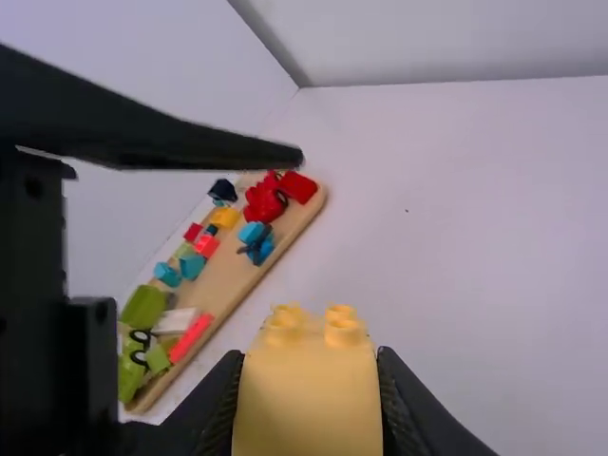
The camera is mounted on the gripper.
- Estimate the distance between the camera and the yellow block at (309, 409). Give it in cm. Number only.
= 7.9
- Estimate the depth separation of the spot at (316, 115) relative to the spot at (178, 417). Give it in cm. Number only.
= 60.7
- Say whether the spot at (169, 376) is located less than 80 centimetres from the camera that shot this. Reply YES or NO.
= YES
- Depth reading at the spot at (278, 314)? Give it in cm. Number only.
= 11.2
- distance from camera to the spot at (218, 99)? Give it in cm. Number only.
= 73.2
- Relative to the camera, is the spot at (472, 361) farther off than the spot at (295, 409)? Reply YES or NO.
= YES
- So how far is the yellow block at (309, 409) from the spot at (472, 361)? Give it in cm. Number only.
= 20.2
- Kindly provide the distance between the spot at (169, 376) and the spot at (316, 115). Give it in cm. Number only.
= 48.0
